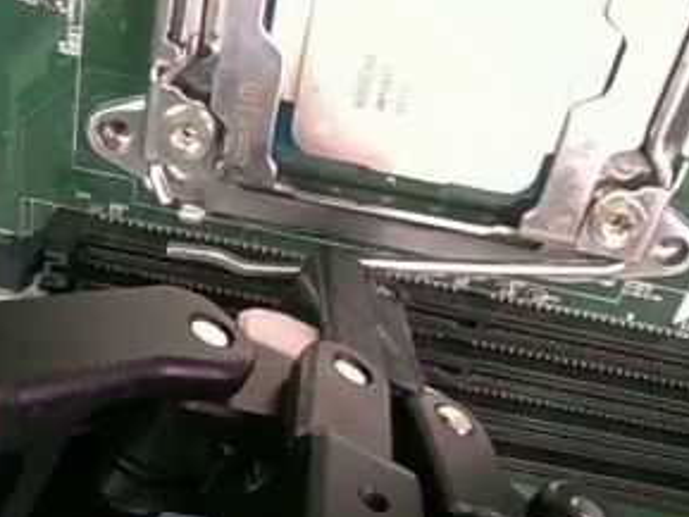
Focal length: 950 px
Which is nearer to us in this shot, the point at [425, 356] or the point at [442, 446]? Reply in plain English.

I'd say the point at [442, 446].

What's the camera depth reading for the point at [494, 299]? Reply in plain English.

Around 171mm.

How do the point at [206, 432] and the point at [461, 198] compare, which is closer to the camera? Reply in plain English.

The point at [206, 432] is closer to the camera.

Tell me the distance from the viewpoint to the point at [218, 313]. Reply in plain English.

I'd say 113mm.

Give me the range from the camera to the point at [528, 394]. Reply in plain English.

Somewhere near 178mm.

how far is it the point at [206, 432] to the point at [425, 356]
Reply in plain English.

They're about 74mm apart.

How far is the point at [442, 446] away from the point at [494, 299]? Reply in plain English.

About 60mm apart.

